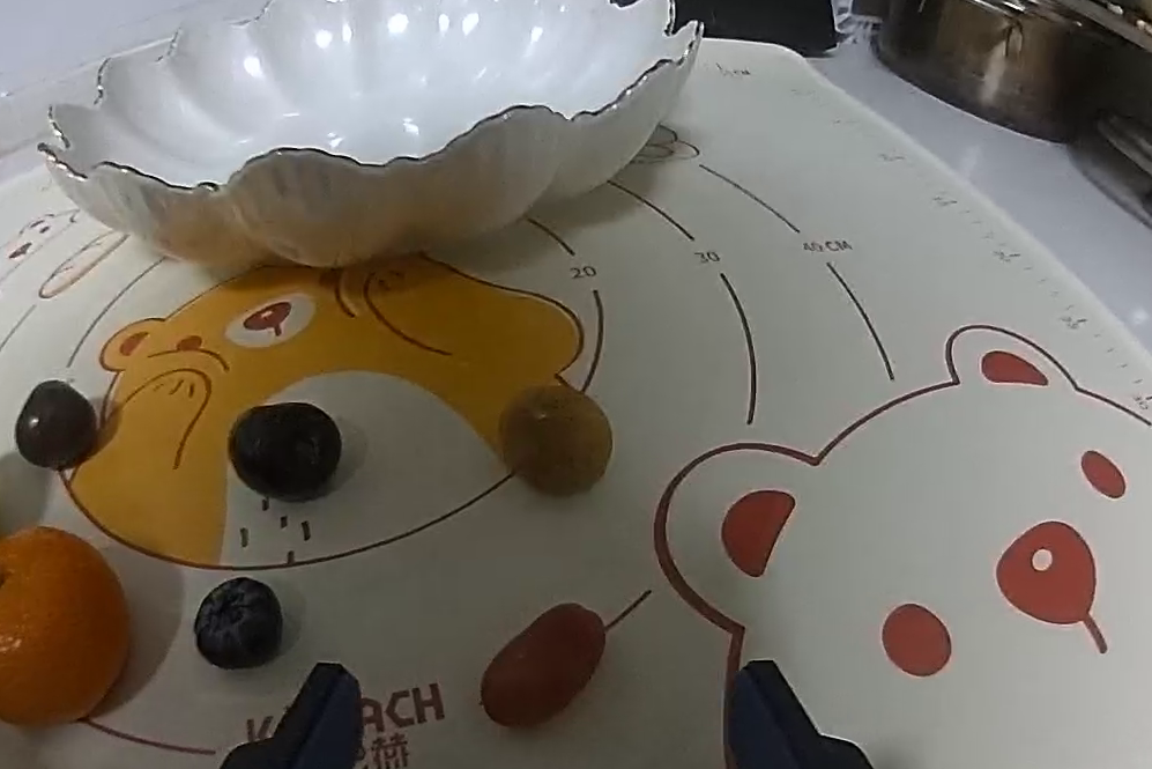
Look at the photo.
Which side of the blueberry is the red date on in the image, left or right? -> Right.
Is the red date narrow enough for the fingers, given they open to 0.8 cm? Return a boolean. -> False
